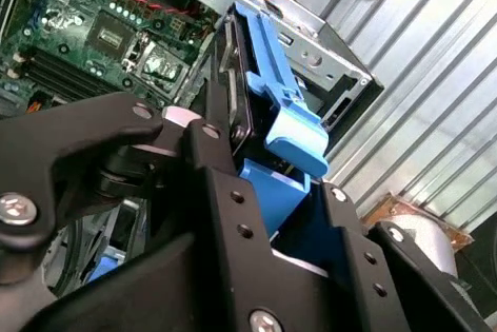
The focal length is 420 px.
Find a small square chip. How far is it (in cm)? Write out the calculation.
Location: (110, 36)
Edge pixels: (92, 27), (128, 45)
Span in pixels = sqrt((128 - 92)**2 + (45 - 27)**2) = 40 px
Physical span ~ 4.0 cm
Depth = focal length * physical span / span in pixels = 420 * 4.0 / 40 = 42.0 cm
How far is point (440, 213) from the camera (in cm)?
58.1
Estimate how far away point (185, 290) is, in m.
0.072
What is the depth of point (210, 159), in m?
0.102
